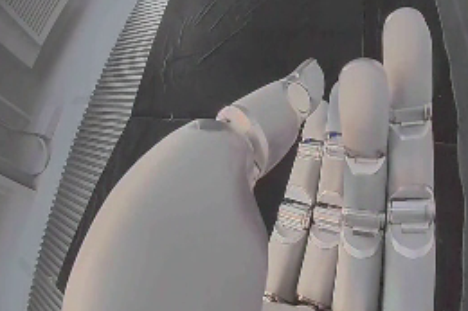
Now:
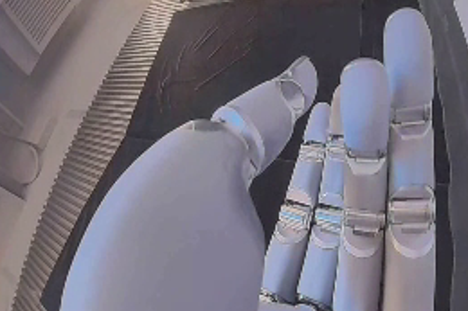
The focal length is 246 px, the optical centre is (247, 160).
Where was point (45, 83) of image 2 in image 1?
[48, 73]
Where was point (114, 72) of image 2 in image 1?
[116, 54]
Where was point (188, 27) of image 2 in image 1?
[187, 2]
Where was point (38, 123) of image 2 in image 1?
[44, 113]
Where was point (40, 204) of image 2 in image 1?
[51, 192]
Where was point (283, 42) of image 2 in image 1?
[285, 7]
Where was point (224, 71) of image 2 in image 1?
[226, 41]
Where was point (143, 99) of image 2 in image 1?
[146, 78]
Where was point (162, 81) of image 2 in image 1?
[165, 57]
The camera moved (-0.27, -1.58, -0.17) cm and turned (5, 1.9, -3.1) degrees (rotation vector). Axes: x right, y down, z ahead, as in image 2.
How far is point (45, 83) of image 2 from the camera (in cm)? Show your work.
Match in image 1: (48, 73)
Lens distortion: too large to triangulate
Depth ≈ 160.5 cm
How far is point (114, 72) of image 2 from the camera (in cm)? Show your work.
Match in image 1: (116, 54)
Lens distortion: too large to triangulate
Depth ≈ 149.5 cm
